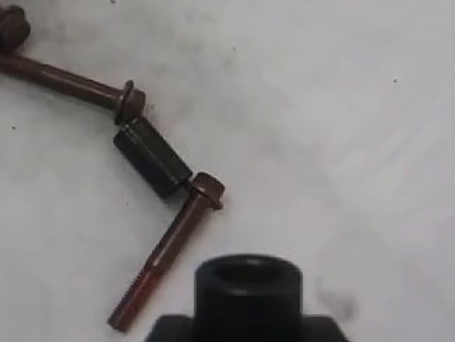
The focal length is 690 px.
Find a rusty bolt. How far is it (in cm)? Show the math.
Pixel: (127, 102)
Endpoints: (12, 54), (142, 110)
Apparent size = sqrt((142 - 12)**2 + (110 - 54)**2) = 142 px
Real size ~ 5.9 cm
Distance = focal length * real size / apparent size = 690 * 5.9 / 142 = 28.7 cm
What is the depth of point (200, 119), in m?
0.314
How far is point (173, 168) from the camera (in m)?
0.292
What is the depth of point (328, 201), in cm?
31.9
